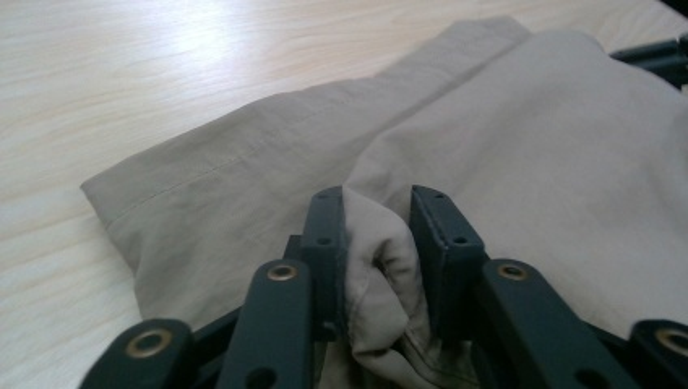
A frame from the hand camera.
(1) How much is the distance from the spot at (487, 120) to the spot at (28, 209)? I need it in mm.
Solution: As the crow flies, the spot at (487, 120) to the spot at (28, 209) is 172 millimeters.
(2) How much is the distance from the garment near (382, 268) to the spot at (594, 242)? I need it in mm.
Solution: As the crow flies, the garment near (382, 268) to the spot at (594, 242) is 80 millimeters.
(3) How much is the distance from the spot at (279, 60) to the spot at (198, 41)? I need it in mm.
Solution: As the crow flies, the spot at (279, 60) to the spot at (198, 41) is 41 millimeters.
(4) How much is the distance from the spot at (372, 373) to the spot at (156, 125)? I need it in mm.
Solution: As the crow flies, the spot at (372, 373) to the spot at (156, 125) is 124 millimeters.
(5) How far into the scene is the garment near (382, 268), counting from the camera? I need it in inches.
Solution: The z-distance from the camera to the garment near (382, 268) is 3.4 inches.
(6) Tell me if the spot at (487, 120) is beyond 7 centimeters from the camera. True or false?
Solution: true
